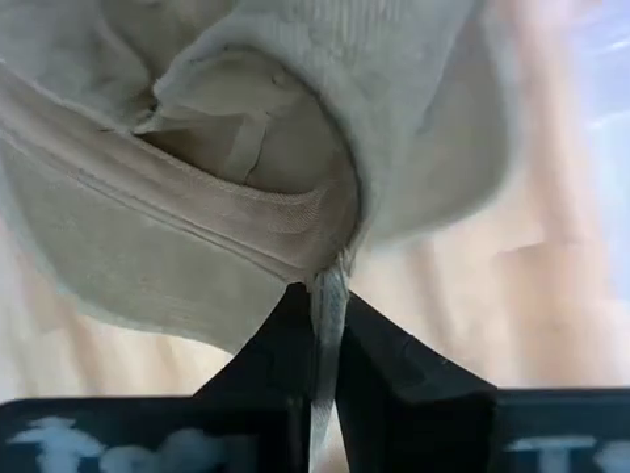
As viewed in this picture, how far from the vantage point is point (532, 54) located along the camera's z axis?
1.000 feet

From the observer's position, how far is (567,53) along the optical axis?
0.300m

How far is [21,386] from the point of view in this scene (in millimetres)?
383

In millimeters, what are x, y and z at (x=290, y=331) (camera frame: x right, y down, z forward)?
(-5, 17, 78)

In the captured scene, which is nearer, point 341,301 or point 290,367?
point 290,367

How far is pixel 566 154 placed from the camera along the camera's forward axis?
0.316 m

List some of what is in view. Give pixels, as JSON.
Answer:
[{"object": "hat", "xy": [260, 171]}]

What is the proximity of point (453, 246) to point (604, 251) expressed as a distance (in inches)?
4.24

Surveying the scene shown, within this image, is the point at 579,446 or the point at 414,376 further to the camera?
the point at 414,376

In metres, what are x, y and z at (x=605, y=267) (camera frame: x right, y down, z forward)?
(0.212, 0.023, 0.326)

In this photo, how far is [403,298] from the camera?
333mm

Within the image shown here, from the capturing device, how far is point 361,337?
7.7cm

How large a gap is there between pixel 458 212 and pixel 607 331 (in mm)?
142

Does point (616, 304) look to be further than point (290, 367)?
Yes

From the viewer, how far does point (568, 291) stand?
12.95 inches

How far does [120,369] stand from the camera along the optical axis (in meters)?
0.370

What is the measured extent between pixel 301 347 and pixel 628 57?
33.2 centimetres

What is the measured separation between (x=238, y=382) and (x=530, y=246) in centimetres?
31.5
